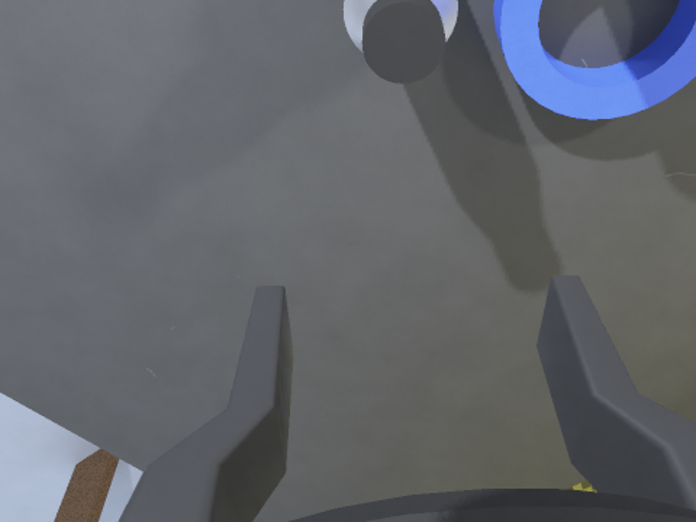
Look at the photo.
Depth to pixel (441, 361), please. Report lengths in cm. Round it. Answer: About 51 centimetres.
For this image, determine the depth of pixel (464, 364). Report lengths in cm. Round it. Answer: About 52 centimetres.
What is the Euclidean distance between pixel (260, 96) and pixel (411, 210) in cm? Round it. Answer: About 12 centimetres.
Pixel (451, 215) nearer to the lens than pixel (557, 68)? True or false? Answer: False.
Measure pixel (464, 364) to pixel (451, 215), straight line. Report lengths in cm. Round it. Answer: About 14 centimetres.
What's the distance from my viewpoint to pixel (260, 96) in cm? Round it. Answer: About 38 centimetres.
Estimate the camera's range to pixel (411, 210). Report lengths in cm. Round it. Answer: About 43 centimetres.
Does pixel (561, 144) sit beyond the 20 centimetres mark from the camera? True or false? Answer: True.
